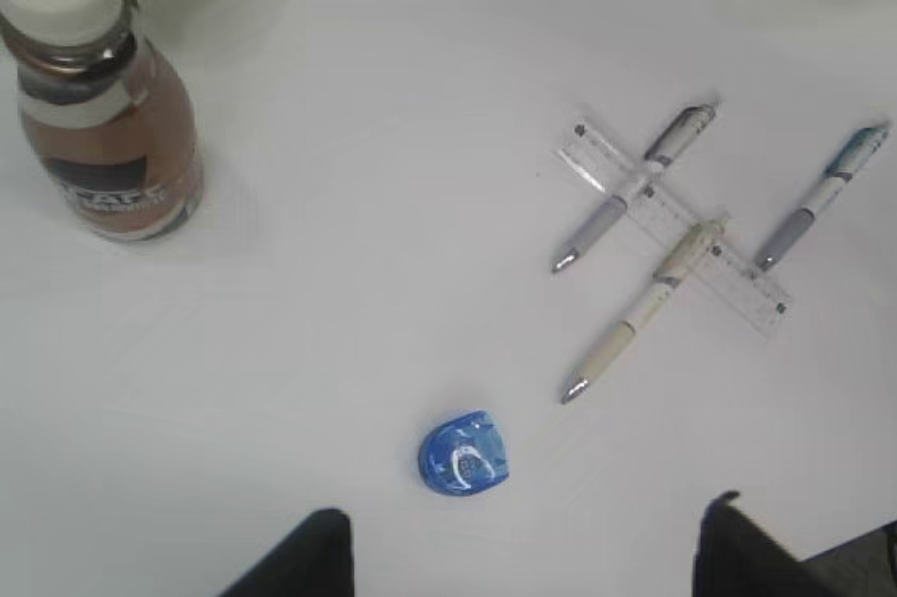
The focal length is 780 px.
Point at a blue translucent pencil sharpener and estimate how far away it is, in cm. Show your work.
Location: (463, 458)
Endpoints: (422, 472), (501, 443)
Apparent span = √((501 − 422)² + (472 − 443)²) = 84 px
Actual span ≈ 4.0 cm
Distance from the camera = focal length × actual span ÷ apparent span = 780 × 4.0 ÷ 84 = 37.1 cm
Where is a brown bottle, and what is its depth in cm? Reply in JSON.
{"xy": [107, 120], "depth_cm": 25.4}
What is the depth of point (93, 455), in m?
0.34
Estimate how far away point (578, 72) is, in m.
0.43
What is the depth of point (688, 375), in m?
0.43
